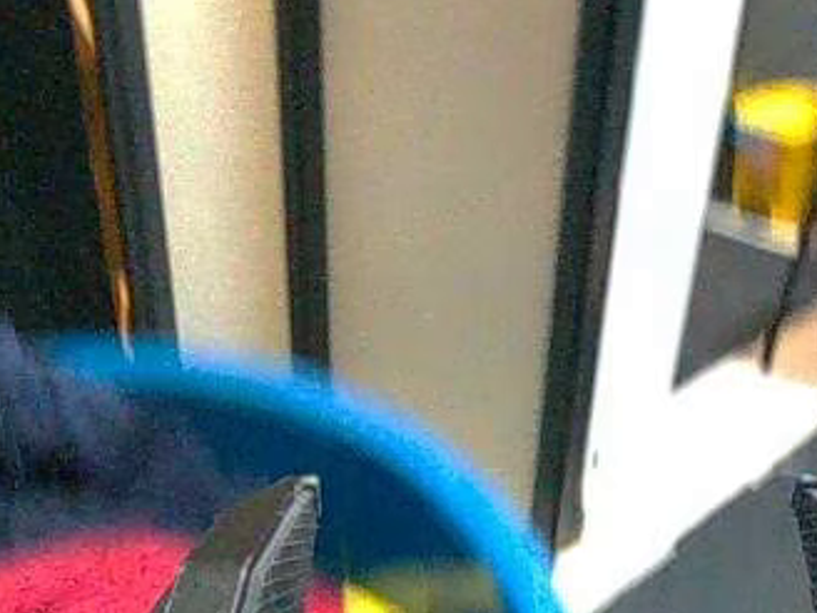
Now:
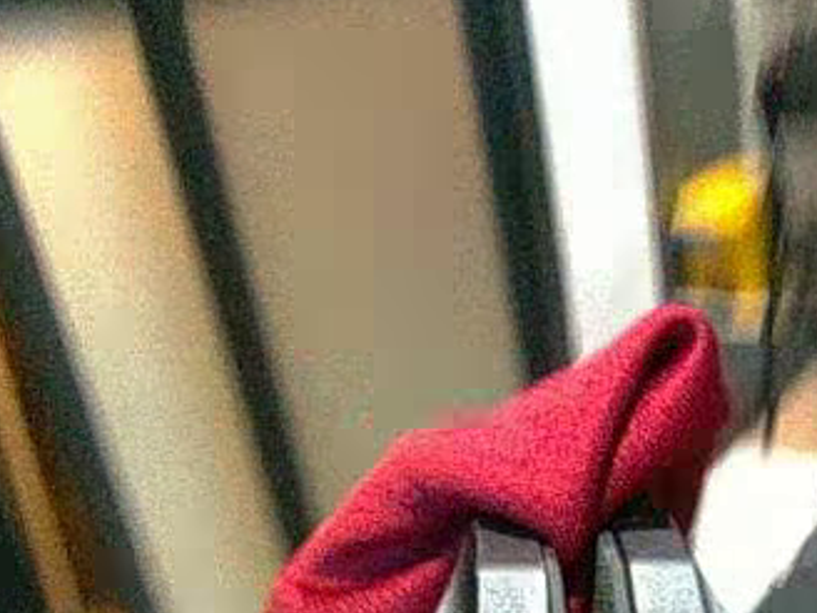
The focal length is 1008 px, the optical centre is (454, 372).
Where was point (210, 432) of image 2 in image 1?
[252, 204]
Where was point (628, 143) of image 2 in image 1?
[724, 22]
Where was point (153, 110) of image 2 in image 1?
out of view
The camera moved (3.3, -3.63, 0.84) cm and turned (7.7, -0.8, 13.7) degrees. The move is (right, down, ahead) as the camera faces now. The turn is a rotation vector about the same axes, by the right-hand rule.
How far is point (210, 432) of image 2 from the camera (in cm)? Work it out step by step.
Match in image 1: (252, 204)
Lens distortion: small
Corrected for the turn = (252, 204) rotated by (-7.7, 0.8, -13.7) degrees = (251, 390)
Parallax in y = 390 - 432 = -42 px
Pixels from centre = 390 - 372 = 18 px
Depth = (focal length * move down - pixels from centre * move ahead) / parallax = (1008 * (-3.63) - 18 * 0.84) / (-42) = (-3659.04 - 15.12) / (-42) = -3674.16 / (-42) = 87.5 cm
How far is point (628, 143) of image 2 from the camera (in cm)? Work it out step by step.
Match in image 1: (724, 22)
Lens distortion: small
Corrected for the turn = (724, 22) rotated by (-7.7, 0.8, -13.7) degrees = (656, 113)
Parallax in y = 113 - 143 = -30 px
Pixels from centre = 113 - 372 = -259 px
Depth = (focal length * move down - pixels from centre * move ahead) / parallax = (1008 * (-3.63) - (-259) * 0.84) / (-30) = (-3659.04 - (-217.56)) / (-30) = -3441.48 / (-30) = 114.7 cm
